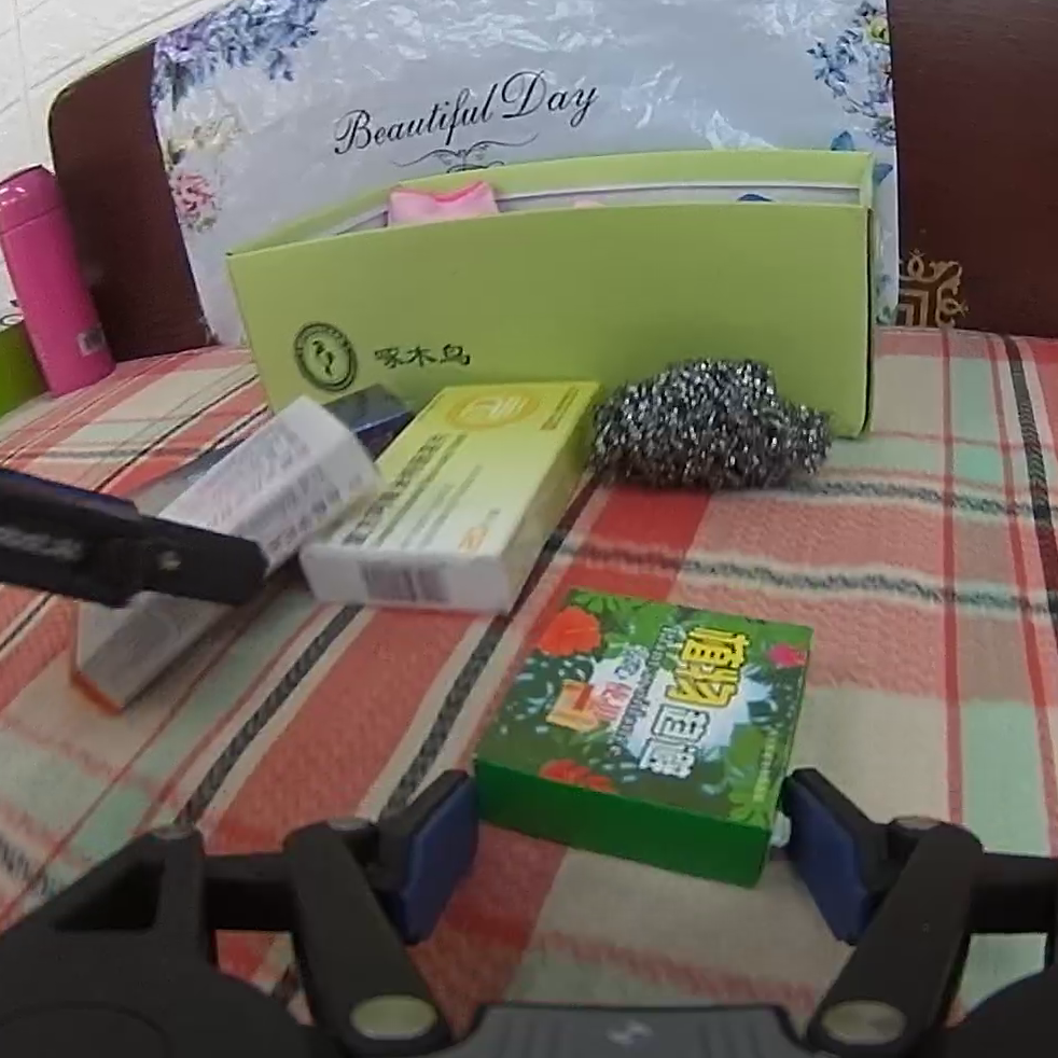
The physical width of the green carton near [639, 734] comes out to 2.1 in.
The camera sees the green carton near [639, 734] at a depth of 5.6 in.
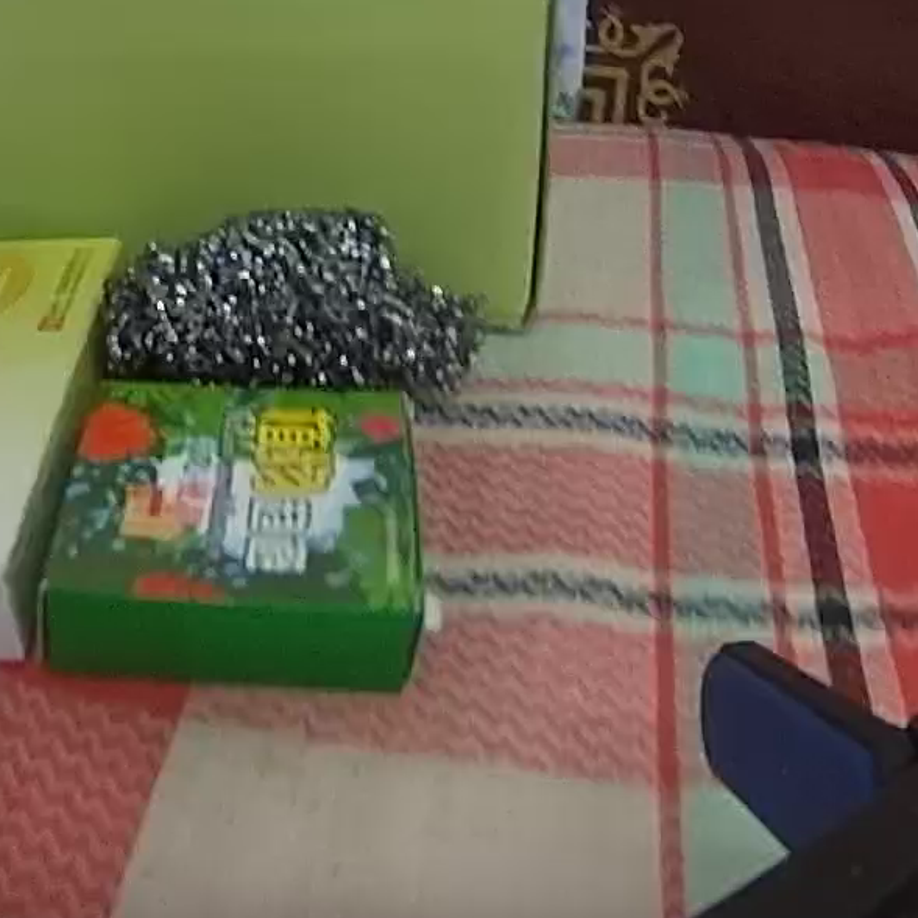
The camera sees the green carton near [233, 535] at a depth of 7.6 in.
